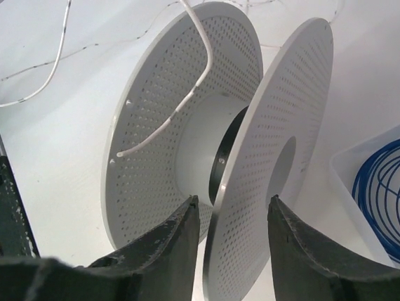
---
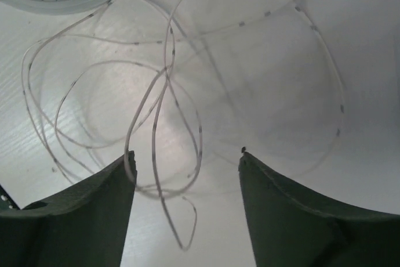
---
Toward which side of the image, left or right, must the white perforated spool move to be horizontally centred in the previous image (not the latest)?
Left.
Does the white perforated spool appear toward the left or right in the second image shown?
Left.
